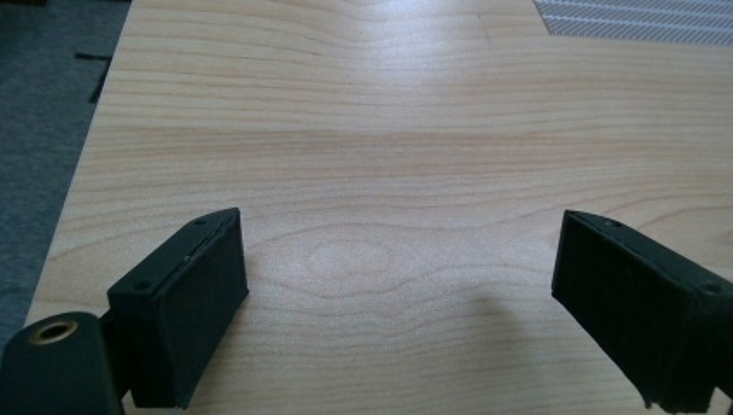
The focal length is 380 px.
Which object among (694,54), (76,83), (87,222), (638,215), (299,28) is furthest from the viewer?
(76,83)

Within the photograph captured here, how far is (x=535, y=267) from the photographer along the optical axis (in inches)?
4.68

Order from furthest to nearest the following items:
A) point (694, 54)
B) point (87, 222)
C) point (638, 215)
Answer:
point (694, 54) → point (638, 215) → point (87, 222)

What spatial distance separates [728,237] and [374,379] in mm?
138

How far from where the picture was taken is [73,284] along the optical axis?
9.8 cm

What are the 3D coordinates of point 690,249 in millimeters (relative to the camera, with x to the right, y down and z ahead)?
(113, 15, 130)

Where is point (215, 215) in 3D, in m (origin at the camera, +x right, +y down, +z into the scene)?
(-0.035, 0.002, 0.085)

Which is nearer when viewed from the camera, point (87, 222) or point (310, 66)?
point (87, 222)

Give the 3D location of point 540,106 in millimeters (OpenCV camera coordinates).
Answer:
(71, -42, 153)

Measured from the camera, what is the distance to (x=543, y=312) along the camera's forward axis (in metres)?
0.112

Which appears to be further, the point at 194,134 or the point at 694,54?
the point at 694,54

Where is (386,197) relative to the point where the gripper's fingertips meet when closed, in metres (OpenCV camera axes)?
(-0.003, -0.011, 0.009)

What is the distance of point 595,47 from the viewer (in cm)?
17.8

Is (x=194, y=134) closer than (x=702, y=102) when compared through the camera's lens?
Yes

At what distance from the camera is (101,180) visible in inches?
4.42

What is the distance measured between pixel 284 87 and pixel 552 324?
12.0cm

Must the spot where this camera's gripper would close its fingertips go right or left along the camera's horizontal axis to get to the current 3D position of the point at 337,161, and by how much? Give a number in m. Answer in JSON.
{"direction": "left", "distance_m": 0.019}

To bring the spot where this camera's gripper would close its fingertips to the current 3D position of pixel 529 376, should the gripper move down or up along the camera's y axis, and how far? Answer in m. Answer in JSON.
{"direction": "down", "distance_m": 0.039}

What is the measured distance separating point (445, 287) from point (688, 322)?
59 millimetres

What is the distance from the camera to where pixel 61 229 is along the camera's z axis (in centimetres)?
10.5

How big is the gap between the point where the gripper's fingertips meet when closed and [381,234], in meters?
0.006

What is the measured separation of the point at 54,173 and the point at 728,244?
2.630ft

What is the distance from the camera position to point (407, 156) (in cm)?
13.1

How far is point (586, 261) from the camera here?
8.4 cm

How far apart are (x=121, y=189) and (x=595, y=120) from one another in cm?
17.6

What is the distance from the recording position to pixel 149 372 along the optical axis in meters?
0.063

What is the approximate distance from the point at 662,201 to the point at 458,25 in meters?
0.110
